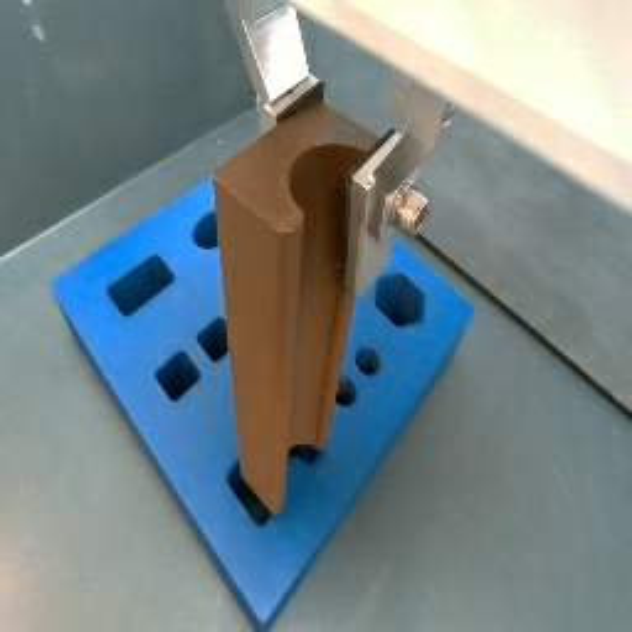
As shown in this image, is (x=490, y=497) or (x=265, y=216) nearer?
(x=265, y=216)

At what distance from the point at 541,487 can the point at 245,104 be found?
442 millimetres

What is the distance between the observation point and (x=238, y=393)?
164 millimetres

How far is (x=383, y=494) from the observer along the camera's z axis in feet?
0.91

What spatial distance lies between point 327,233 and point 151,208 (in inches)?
12.15

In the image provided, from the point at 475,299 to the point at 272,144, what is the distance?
1.020 feet

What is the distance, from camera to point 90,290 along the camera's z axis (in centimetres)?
27.4

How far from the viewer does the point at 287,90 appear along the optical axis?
128 mm

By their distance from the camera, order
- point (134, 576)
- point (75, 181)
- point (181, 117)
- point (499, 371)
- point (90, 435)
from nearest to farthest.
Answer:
1. point (134, 576)
2. point (90, 435)
3. point (499, 371)
4. point (75, 181)
5. point (181, 117)

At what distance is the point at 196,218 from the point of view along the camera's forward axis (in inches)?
12.62

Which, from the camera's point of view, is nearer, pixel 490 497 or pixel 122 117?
pixel 490 497

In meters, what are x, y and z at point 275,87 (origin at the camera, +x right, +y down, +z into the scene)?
(-0.011, -0.056, 0.125)

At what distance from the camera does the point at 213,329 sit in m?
0.28

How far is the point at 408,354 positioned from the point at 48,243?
0.33m

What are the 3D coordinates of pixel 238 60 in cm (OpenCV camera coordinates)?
(-8.3, -22.6, 45.2)

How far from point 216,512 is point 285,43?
0.18 metres

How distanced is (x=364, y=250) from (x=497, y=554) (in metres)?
0.23

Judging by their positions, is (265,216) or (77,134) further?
(77,134)

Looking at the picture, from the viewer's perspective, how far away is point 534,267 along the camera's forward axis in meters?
0.36

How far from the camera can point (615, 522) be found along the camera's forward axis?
0.28m

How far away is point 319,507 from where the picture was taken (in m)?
0.22

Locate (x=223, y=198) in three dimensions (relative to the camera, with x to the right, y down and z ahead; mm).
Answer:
(-25, -26, 114)

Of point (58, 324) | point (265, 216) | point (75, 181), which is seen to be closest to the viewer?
point (265, 216)
